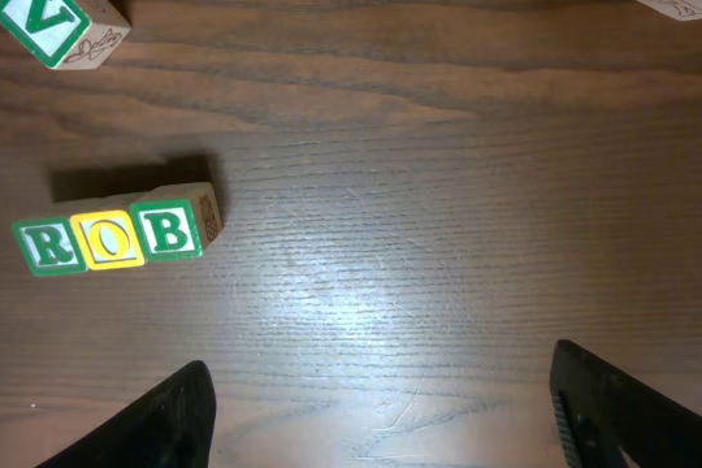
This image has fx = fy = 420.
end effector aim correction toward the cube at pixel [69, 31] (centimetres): left 12, up 7
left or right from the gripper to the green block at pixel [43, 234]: left
